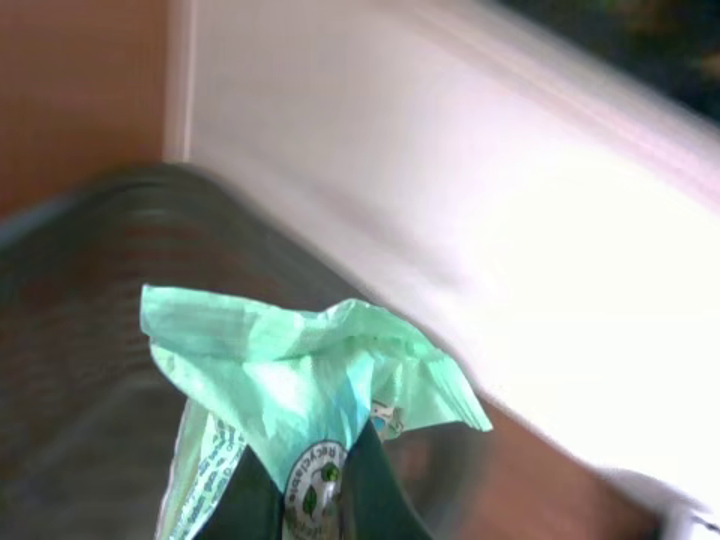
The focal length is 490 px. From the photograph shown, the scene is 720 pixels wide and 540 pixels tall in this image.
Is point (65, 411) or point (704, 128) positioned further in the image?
point (704, 128)

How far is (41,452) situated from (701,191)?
23.87 inches

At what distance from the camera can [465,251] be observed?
56.6cm

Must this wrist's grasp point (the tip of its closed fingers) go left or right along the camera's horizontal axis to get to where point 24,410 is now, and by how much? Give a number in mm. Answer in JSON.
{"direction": "left", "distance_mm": 243}

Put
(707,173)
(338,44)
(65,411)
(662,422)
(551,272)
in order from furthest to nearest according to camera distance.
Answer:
(662,422) > (551,272) > (338,44) > (707,173) > (65,411)

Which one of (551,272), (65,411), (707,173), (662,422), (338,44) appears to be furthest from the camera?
(662,422)

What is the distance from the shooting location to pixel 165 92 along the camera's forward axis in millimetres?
592

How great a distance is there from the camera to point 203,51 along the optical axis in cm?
57.2

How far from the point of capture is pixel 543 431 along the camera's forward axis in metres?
0.67

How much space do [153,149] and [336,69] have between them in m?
0.28

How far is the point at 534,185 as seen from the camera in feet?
1.60

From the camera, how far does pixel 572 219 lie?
0.49 meters

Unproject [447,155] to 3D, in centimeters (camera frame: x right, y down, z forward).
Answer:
(8.9, -11.8, 51.1)

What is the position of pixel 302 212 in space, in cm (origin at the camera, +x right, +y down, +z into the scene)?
(-7.8, -7.7, 64.8)

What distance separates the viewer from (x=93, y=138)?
52.6 centimetres

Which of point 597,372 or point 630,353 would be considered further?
point 597,372

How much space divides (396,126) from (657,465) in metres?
0.51

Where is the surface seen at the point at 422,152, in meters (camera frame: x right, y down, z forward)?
(0.064, -0.124, 0.522)

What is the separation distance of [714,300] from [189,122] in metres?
0.63

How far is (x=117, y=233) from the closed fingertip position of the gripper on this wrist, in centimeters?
30.1

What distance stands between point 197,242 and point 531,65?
1.061 ft

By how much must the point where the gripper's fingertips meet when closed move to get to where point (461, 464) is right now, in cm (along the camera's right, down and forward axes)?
(6.8, 8.0, 19.5)

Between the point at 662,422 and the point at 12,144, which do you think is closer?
the point at 12,144

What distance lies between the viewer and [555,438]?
0.67m

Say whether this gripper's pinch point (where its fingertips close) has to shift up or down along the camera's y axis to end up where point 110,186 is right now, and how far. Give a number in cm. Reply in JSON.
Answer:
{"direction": "up", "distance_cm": 9.2}

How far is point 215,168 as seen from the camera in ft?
2.22

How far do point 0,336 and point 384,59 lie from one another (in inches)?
15.92
